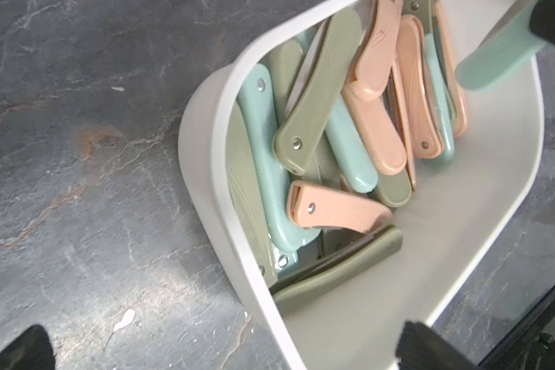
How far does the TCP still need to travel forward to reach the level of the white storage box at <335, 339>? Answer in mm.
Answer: roughly 63 millimetres
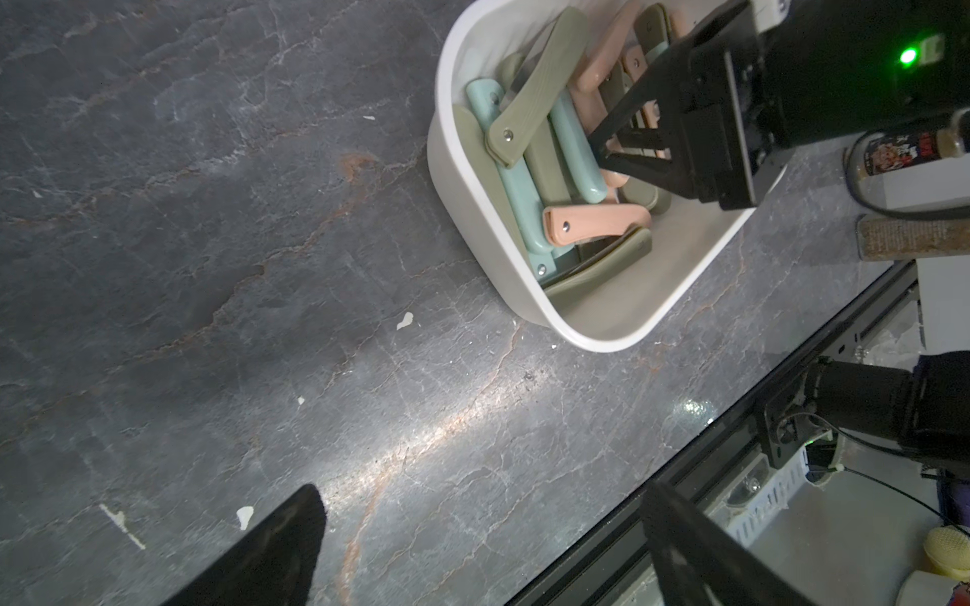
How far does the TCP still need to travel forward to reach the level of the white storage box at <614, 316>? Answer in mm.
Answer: roughly 106 millimetres
